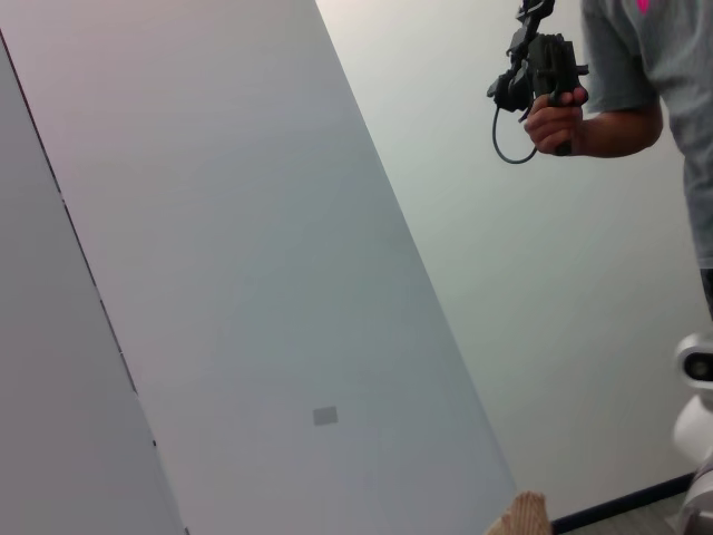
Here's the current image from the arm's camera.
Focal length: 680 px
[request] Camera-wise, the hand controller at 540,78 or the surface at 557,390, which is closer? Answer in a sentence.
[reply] The hand controller at 540,78 is the nearer one.
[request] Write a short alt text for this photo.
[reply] A tilted view of pale wall panels, with a person at the right holding up a black handheld device with a cable.
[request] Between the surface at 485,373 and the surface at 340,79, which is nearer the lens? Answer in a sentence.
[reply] The surface at 340,79 is nearer.
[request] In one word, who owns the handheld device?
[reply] Unknown
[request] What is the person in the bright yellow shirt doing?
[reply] The shirt is grey; they're holding a black device.
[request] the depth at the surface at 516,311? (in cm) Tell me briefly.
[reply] Depth: 235.9 cm.
